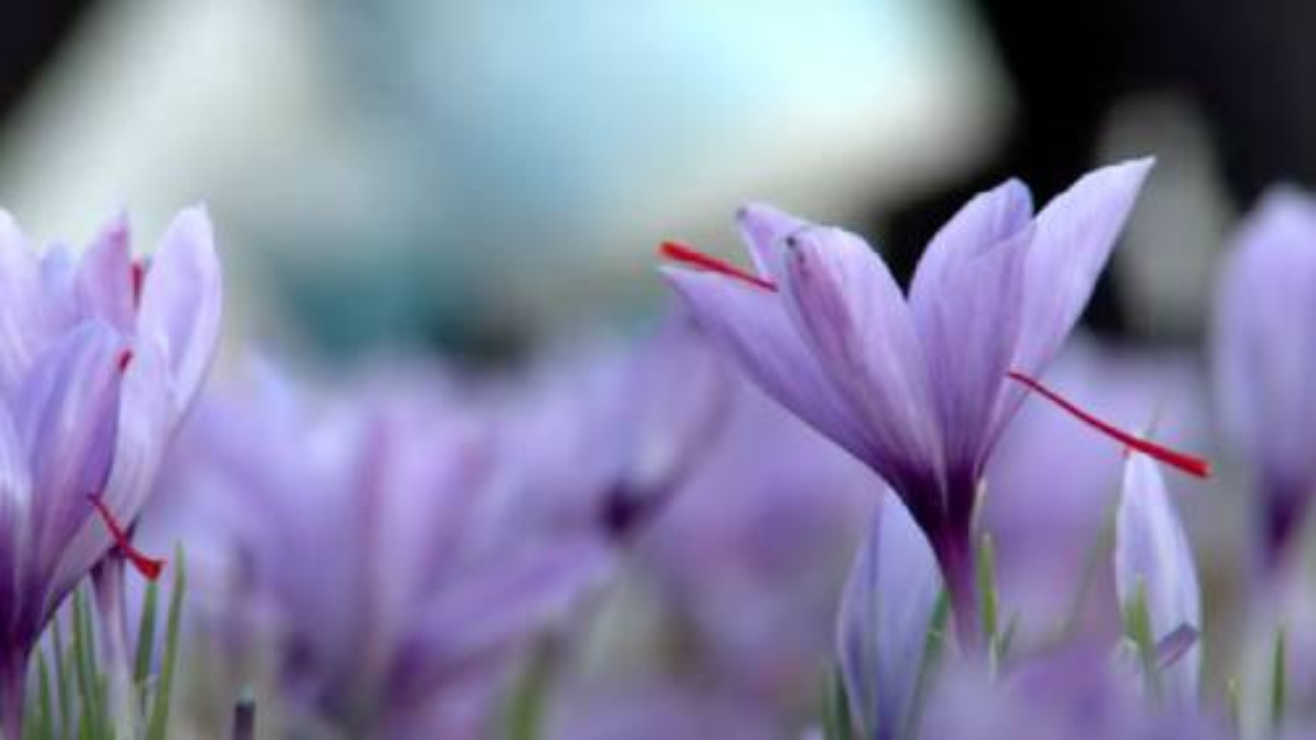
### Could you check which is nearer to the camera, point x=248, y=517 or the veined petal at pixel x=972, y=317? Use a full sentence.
Point x=248, y=517 and the veined petal at pixel x=972, y=317 differ in depth, and the closer of them is the veined petal at pixel x=972, y=317.

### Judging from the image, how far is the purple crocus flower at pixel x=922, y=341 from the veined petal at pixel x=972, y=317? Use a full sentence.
The distance from the purple crocus flower at pixel x=922, y=341 to the veined petal at pixel x=972, y=317 is 0.010 m.

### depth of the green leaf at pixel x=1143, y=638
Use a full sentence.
By my estimate, the green leaf at pixel x=1143, y=638 is 0.496 m from the camera.

